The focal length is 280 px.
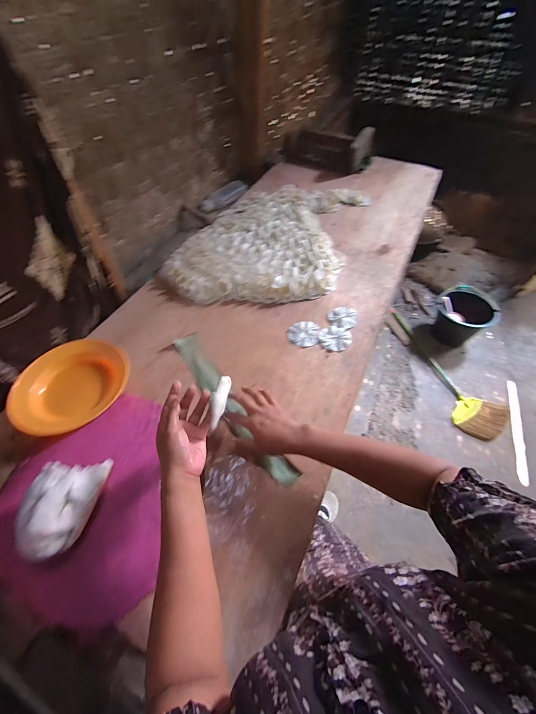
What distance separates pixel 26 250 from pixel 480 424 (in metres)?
2.011

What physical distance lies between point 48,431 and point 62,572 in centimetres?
23.6

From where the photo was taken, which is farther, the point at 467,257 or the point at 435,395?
the point at 467,257

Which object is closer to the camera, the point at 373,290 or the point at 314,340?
the point at 314,340

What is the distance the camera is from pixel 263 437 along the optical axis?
49.1 cm

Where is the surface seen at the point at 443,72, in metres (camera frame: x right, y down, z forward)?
(1.096, -1.777, 1.731)

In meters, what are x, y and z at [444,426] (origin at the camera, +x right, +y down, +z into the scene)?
(0.986, 0.389, 1.555)

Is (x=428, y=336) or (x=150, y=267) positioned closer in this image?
(x=150, y=267)

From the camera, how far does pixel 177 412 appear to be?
439mm

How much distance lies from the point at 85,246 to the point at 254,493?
2.082 ft

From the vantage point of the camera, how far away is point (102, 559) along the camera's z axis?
1.450ft

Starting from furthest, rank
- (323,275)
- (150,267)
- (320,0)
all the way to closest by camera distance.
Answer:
(320,0) → (150,267) → (323,275)

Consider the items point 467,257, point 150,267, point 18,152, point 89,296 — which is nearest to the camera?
point 18,152

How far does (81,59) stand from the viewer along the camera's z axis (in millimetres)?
617

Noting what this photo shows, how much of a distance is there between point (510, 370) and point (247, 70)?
2080mm

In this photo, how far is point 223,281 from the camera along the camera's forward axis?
0.760 metres

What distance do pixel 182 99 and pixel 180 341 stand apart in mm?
799

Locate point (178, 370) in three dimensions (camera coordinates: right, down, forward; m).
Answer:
(-0.212, 0.031, 0.661)

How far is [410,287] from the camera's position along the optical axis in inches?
83.77

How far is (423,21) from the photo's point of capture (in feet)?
5.326

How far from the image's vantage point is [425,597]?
0.840 ft

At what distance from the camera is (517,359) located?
69.91 inches

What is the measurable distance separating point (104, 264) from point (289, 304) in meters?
0.474
